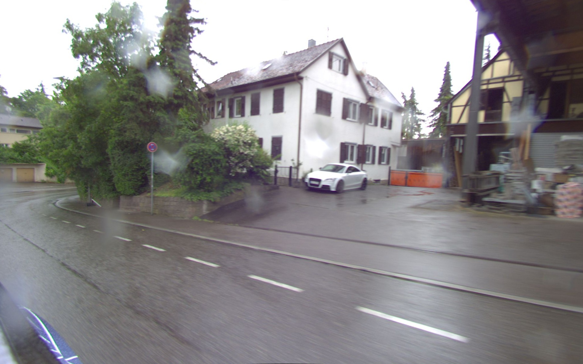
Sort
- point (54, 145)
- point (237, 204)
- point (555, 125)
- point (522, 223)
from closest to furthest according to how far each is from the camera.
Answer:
1. point (522, 223)
2. point (237, 204)
3. point (555, 125)
4. point (54, 145)

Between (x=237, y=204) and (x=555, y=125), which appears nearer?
(x=237, y=204)

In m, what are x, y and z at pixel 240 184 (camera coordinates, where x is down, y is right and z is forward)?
(0.17, -2.00, 13.12)

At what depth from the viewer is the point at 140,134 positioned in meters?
14.3

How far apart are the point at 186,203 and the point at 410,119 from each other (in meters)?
32.0

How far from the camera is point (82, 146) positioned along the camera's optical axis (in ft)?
60.7

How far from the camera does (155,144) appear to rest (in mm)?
13345

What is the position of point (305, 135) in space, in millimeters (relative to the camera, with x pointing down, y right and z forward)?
(-2353, 974, 16076)

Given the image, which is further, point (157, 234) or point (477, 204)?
point (157, 234)

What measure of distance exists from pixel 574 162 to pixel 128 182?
19.2 meters

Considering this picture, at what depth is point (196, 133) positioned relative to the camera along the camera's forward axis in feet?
38.0

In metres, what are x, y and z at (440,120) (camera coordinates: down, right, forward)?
(-6.36, 16.60, 32.70)

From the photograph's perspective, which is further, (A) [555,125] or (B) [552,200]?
(A) [555,125]

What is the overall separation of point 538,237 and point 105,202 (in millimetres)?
20025

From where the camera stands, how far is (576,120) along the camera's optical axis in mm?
16009

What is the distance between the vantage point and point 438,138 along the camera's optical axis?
93.2 feet

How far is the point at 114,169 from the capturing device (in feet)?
52.1

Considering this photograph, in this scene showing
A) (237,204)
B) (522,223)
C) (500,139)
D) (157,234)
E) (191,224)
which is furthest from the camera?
(500,139)

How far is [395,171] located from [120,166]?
18318 mm

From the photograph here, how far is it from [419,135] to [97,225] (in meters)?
34.2

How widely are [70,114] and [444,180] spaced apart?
75.6 feet

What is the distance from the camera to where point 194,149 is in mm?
11188

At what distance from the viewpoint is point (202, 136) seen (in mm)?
11728
